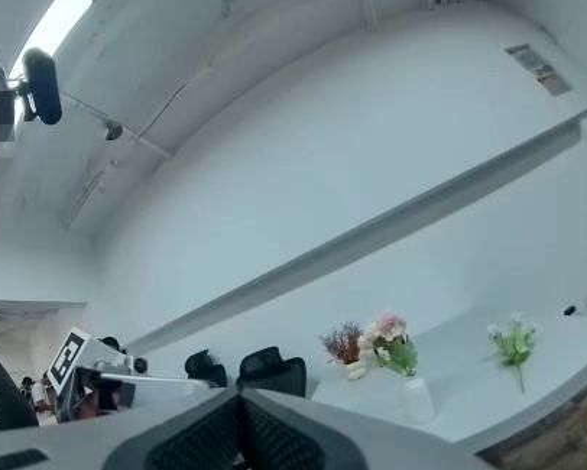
the spot at column 149, row 214 range from camera: 193 centimeters
the spot at column 217, row 271 observed depth: 152 centimeters
the spot at column 177, row 248 observed depth: 170 centimeters
